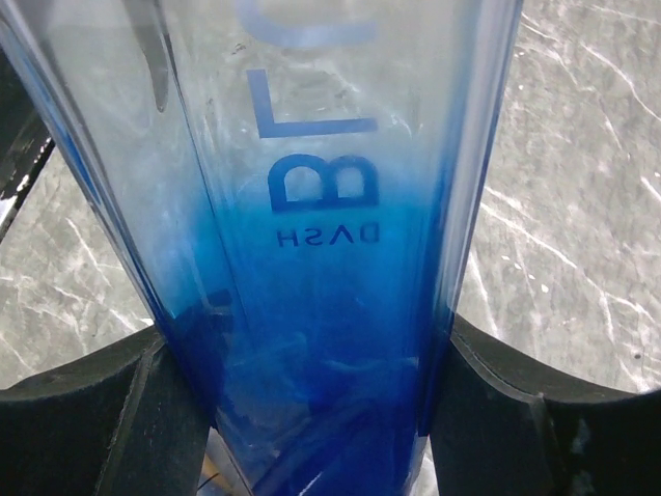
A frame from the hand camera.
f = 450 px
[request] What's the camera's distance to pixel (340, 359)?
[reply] Close to 9.1 centimeters.
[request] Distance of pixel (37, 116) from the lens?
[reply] Estimated at 29.4 centimeters.
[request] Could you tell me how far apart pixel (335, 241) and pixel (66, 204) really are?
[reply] It comes to 26.9 centimeters.
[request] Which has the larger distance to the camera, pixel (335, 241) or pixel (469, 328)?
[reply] Pixel (469, 328), by depth.
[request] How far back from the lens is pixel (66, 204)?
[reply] Depth: 28.2 centimeters.
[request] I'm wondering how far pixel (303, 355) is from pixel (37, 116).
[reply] Roughly 29.6 centimeters.
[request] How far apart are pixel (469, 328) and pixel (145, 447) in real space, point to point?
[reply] ~7.3 centimeters
